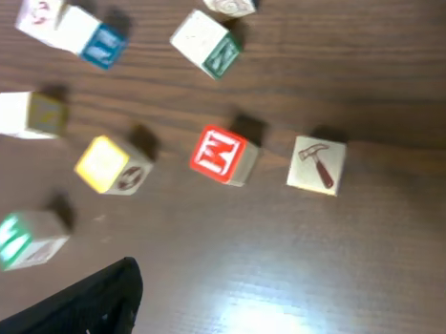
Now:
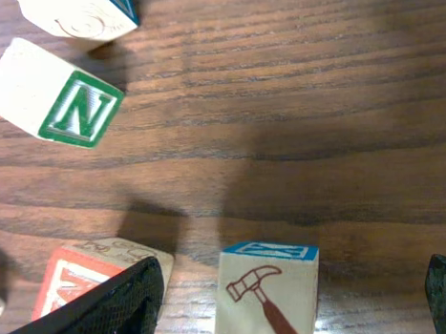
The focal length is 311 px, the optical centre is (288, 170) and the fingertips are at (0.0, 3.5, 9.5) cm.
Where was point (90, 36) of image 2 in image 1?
[229, 13]
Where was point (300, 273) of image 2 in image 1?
[337, 149]
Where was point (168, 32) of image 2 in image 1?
[273, 17]
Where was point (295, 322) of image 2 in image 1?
[331, 172]
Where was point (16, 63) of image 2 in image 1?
[195, 23]
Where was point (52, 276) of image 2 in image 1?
[203, 138]
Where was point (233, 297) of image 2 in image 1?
[301, 158]
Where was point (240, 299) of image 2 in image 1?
[304, 159]
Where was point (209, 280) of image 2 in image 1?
[280, 164]
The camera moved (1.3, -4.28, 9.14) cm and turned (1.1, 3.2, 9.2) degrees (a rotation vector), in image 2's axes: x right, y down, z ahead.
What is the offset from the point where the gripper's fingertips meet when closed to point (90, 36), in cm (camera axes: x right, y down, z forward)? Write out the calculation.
In image 1: (229, 13)
Lens distortion: small
Corrected for the turn = (229, 13) rotated by (-1.1, -3.2, -9.2) degrees = (187, 31)
Parallax in x = 187 - 90 = 97 px
Pixels from centre = 187 - 288 = -101 px
Depth = (focal length * move right - pixels from centre * move ahead) / parallax = (311 * 1.3 - (-101) * 9.14) / 97 = (404.3 - (-923.14)) / 97 = 1327.44 / 97 = 13.7 cm
Right of the camera ≈ -8.9 cm
Down from the camera ≈ -6.0 cm
From the fingertips = (right, down, depth) - fingertips = (-8.9, -6.0, 13.7) - (0.0, 3.5, 9.5) = (-8.9, -9.5, 4.2) cm
If I closed now, would that point be between the fingertips? no
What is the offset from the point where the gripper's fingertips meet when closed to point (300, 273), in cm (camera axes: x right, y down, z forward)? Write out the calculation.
In image 1: (337, 149)
Lens distortion: small
Corrected for the turn = (337, 149) rotated by (-1.1, -3.2, -9.2) degrees = (316, 149)
Parallax in y = 149 - 273 = -124 px
Pixels from centre = 149 - 170 = -21 px
Depth = (focal length * move down - pixels from centre * move ahead) / parallax = (311 * (-4.28) - (-21) * 9.14) / (-124) = (-1331.08 - (-191.94)) / (-124) = -1139.14 / (-124) = 9.2 cm
Right of the camera = (x - centre x) * depth / focal length = (300 - 288) * 9.2 / 311 = 0.4 cm
Down from the camera = (y - centre y) * depth / focal length = (273 - 170) * 9.2 / 311 = 3.0 cm
From the fingertips = (right, down, depth) - fingertips = (0.4, 3.0, 9.2) - (0.0, 3.5, 9.5) = (0.4, -0.5, -0.3) cm
If I closed now, would that point be between the fingertips? yes
